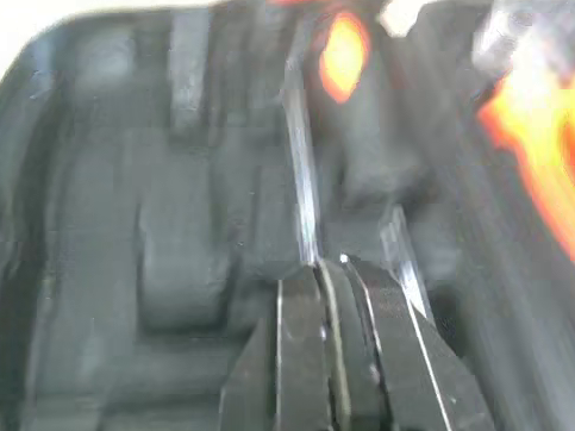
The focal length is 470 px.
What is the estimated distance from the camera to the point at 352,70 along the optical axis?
17.3cm

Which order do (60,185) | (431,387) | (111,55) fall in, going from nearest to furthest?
1. (431,387)
2. (60,185)
3. (111,55)

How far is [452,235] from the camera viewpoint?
0.13 m

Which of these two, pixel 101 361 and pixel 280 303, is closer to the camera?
pixel 280 303

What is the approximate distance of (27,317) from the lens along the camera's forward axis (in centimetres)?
12.7

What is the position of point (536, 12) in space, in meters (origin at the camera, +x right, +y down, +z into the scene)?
(0.109, -0.089, 0.200)

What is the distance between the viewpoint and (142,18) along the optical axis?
19.9cm

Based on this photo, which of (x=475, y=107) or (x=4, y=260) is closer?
(x=4, y=260)

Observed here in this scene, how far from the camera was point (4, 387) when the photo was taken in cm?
11.3

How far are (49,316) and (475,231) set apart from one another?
12.1 cm

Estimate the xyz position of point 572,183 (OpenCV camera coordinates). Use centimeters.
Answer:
(9.0, -1.0, 14.3)

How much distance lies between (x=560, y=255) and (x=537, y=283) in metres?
0.01

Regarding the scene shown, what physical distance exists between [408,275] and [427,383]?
69mm

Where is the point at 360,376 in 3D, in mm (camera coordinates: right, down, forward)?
(10, 21, 60)

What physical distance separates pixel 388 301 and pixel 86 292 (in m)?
0.10

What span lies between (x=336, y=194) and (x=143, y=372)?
73mm

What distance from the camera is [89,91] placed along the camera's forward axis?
0.613ft

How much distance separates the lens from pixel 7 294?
0.13 metres

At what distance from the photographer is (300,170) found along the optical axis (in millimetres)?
149

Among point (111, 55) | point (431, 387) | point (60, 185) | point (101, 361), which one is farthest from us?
point (111, 55)

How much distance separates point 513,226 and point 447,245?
0.02 m

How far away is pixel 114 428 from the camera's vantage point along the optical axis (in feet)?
0.34

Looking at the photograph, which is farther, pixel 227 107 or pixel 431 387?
pixel 227 107
